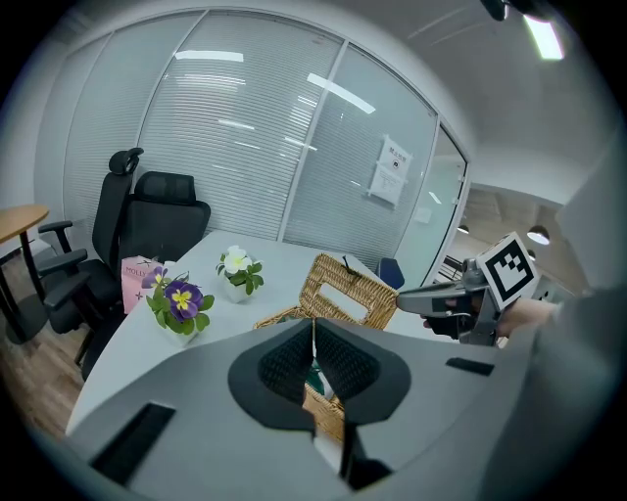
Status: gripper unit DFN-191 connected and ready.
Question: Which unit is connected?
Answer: The connected unit is DFN-191.

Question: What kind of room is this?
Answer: It looks like an office with glass partitions and blinds.

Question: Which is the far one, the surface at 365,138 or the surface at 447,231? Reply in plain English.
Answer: Of the surface at 365,138 and the surface at 447,231, the one sitting further away is the surface at 447,231.

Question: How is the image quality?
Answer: Fairly clear, with fisheye distortion and dark corners

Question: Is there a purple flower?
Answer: Yes, there is a purple and yellow flower on the left.

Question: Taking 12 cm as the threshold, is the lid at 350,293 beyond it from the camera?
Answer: yes

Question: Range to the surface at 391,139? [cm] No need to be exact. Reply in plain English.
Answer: In this image, the depth of the surface at 391,139 is roughly 92 cm.

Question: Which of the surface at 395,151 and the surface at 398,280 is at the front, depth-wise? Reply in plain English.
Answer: From the camera's viewpoint, the closer of the surface at 395,151 and the surface at 398,280 is the surface at 395,151.

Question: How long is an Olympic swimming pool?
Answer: 50 metres

